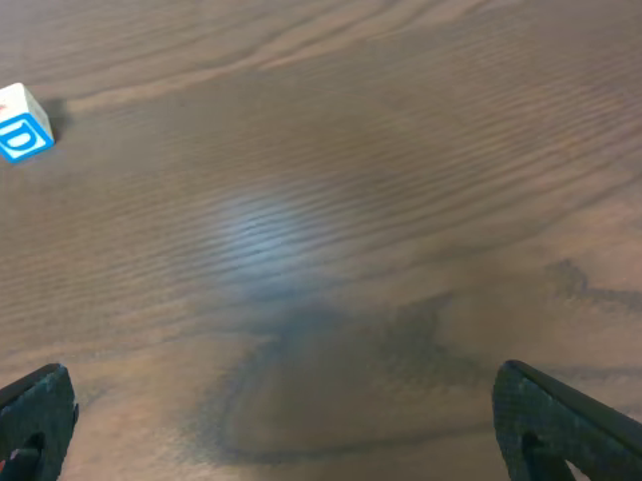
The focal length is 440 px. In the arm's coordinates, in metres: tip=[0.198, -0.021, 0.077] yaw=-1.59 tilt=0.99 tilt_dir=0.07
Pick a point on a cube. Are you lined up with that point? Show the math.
Cube: at (15, 127)
Spot straight below the gripper: (308, 445)
Error right in the image ≈ -0.164 m
Error up in the image ≈ 0.167 m
Image right, in the arm's axes = (cos(yaw), sin(yaw)) = (cos(-1.59), sin(-1.59)) = (-0.019, -1.000)
Image up, in the arm's axes = (-sin(yaw), cos(yaw)) = (1.000, -0.019)
Move = error right × image right + error up × image up = -0.164 × (-0.019, -1.000) + 0.167 × (1.000, -0.019) = (0.170, 0.161) m
Target = tip + move = (0.198, -0.021) + (0.170, 0.161) = (0.368, 0.140) m
Distance to move = √(0.170² + 0.161²) = 0.234 m
Lined up (within 0.02 m)? 0.234 ≥ 0.02, so no
